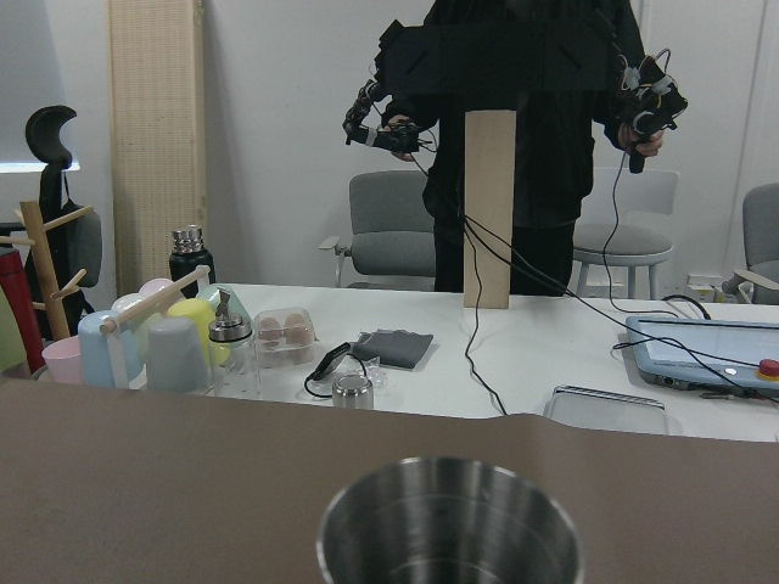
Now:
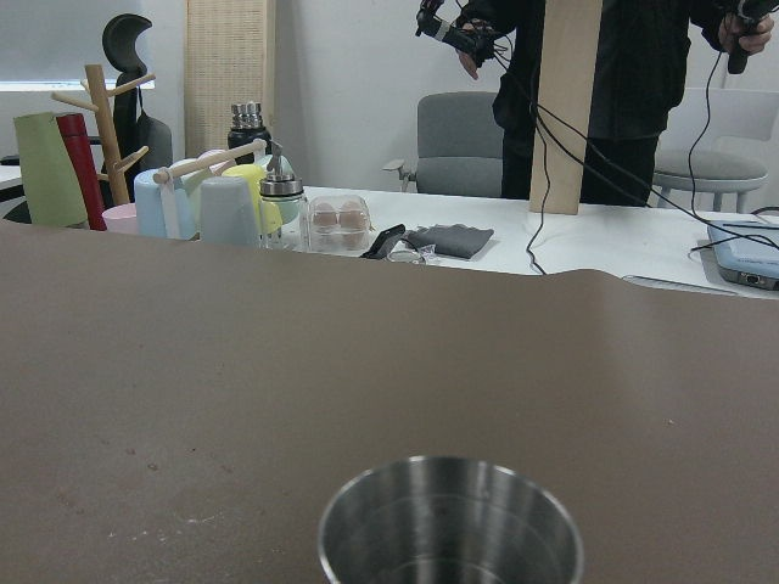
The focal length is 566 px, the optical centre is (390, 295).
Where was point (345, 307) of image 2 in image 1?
[304, 474]
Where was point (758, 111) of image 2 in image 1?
[659, 189]
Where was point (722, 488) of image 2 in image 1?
out of view
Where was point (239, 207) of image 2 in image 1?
[188, 350]
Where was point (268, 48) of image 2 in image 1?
[198, 133]
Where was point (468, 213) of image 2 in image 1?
[407, 312]
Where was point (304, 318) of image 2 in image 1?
[266, 492]
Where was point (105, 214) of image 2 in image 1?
[45, 354]
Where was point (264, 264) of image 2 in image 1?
[219, 420]
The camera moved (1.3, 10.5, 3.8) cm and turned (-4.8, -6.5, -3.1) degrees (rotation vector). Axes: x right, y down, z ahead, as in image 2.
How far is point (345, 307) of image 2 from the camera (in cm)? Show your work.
Match in image 1: (304, 474)
Lens distortion: small
Corrected for the turn = (304, 474) rotated by (4.8, 6.5, 3.1) degrees = (362, 418)
Shift in y = 418 - 307 = 111 px
Pixels from centre = 418 - 295 = 123 px
Depth = (focal length × move down - pixels from centre × move ahead) / shift = (566 × 10.5 - 123 × 3.8) / 111 = (5943 - 467.4) / 111 = 5475.6 / 111 = 49.3 cm
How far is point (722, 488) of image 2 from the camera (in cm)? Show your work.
Match in image 1: out of view, so can't triangulate
Depth by eye ≈ 28.8 cm
